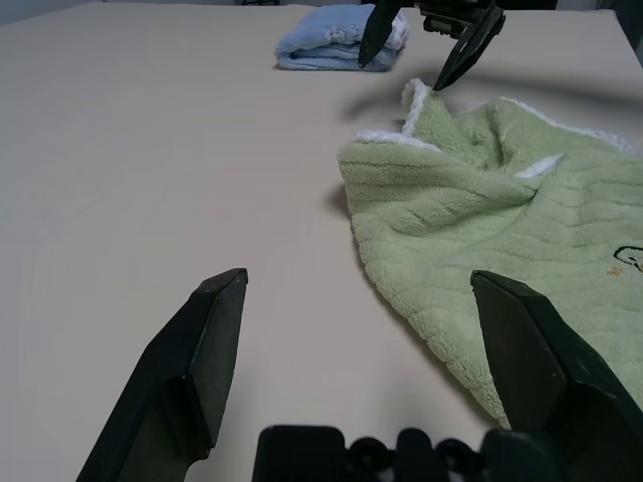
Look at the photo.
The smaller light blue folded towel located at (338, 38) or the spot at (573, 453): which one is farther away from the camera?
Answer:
The smaller light blue folded towel located at (338, 38) is the farther one.
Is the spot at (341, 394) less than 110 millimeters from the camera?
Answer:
nope
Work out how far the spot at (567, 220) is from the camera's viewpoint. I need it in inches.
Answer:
It's about 9.2 inches away.
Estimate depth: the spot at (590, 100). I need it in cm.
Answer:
I'd estimate 37.9 centimeters.
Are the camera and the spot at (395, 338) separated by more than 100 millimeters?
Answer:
yep
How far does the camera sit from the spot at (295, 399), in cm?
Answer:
I'd say 17.9 centimeters.
